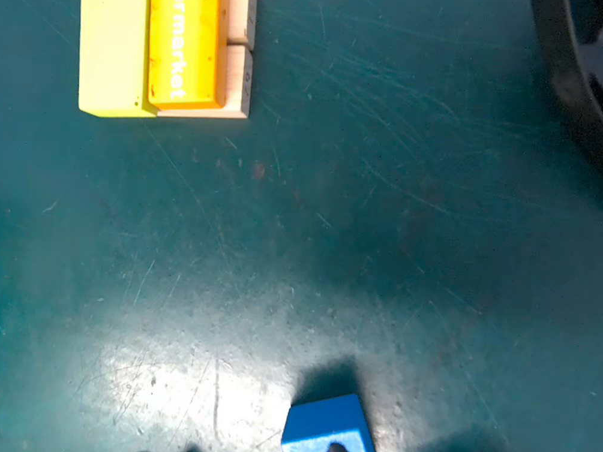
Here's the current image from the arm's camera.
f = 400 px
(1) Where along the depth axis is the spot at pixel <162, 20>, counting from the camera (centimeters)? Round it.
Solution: 15 cm.
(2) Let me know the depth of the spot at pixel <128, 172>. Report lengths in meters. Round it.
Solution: 0.18 m.
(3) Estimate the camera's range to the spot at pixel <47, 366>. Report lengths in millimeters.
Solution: 192 mm.
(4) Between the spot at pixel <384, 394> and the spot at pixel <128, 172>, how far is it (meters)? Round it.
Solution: 0.15 m.
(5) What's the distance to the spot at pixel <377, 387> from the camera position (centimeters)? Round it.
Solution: 18 cm.
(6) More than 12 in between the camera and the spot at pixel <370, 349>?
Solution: No.
